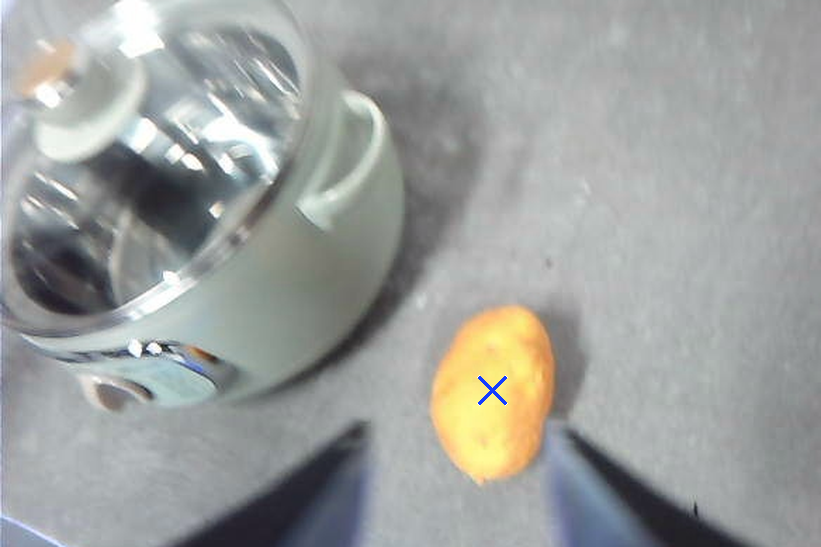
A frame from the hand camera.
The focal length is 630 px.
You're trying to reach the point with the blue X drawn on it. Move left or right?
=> Right
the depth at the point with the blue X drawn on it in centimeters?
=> 32.0 centimeters
